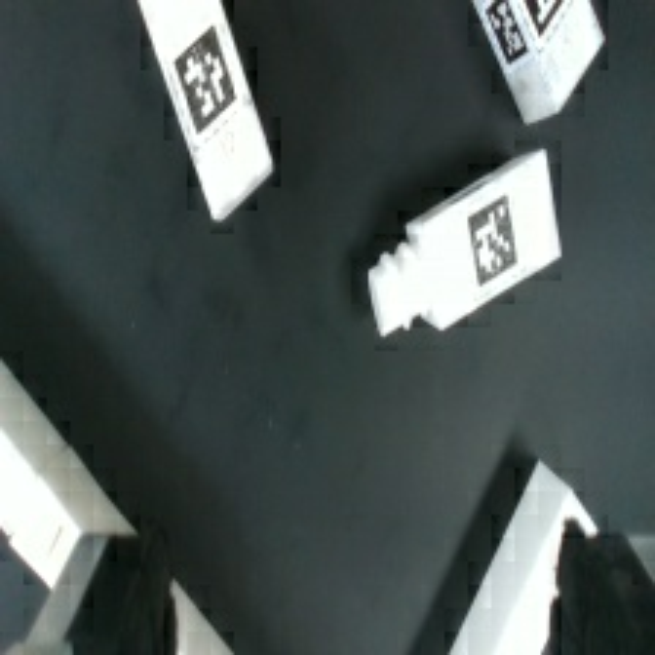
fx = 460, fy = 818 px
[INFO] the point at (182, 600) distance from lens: 9.0 in
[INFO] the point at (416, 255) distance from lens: 9.0 in
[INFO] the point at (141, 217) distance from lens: 9.1 in
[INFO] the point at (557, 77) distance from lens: 8.6 in
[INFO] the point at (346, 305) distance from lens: 9.6 in
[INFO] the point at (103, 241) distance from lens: 9.0 in
